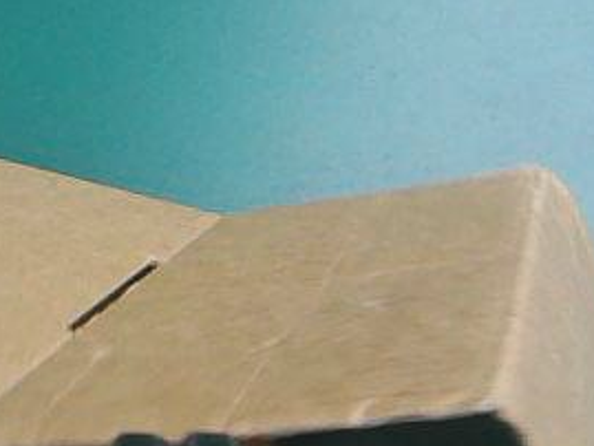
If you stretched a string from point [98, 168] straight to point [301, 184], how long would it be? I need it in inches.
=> about 3.0 in
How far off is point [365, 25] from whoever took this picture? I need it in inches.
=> about 16.4 in
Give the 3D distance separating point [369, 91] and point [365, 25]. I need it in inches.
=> about 1.1 in
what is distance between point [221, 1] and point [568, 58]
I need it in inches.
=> about 5.1 in
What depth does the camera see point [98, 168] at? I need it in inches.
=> about 16.0 in
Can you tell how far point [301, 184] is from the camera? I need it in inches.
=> about 15.7 in
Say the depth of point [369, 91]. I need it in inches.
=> about 16.1 in
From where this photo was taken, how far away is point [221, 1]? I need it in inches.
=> about 16.6 in
